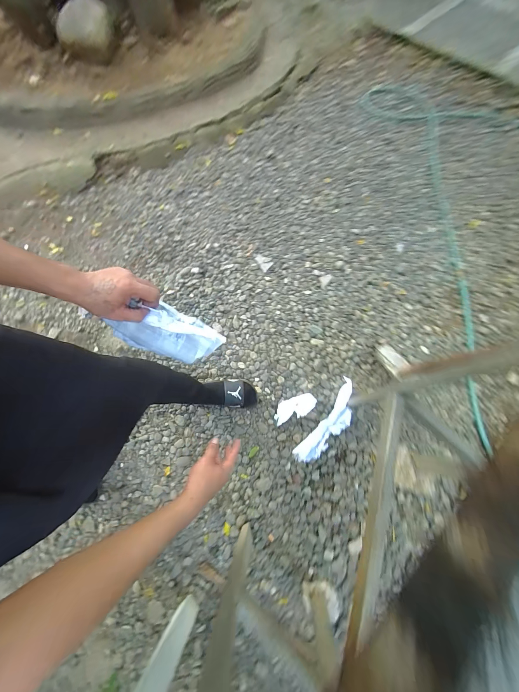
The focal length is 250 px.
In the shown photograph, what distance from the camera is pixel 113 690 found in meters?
0.793

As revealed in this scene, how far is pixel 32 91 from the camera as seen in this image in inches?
61.22

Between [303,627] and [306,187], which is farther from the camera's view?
[306,187]

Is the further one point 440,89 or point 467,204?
point 440,89

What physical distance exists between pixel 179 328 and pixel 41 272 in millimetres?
225

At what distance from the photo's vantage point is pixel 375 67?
175.9 centimetres

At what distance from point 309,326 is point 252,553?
88.0 cm

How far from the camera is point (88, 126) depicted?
1512 mm

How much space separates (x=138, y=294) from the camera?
423 mm

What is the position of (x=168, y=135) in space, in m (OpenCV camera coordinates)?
(-0.561, -1.292, 1.512)

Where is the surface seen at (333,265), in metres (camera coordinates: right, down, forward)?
(0.361, -0.393, 1.209)

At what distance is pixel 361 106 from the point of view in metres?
1.590

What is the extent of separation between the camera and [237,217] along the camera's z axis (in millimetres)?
1300

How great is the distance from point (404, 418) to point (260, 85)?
7.230 feet

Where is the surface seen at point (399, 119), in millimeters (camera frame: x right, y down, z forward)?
(882, -1427, 1553)

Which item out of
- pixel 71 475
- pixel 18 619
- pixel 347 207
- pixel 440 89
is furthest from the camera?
pixel 440 89

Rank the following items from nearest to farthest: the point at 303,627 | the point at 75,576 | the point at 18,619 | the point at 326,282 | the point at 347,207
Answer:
the point at 18,619 < the point at 75,576 < the point at 303,627 < the point at 326,282 < the point at 347,207

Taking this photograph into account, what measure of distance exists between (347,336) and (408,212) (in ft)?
2.656

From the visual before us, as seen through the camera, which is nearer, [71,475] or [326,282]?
[71,475]

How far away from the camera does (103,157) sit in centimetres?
136.8

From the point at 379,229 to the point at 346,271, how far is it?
328 millimetres

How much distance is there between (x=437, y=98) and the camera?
5.230 feet

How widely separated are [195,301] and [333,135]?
1.350 meters
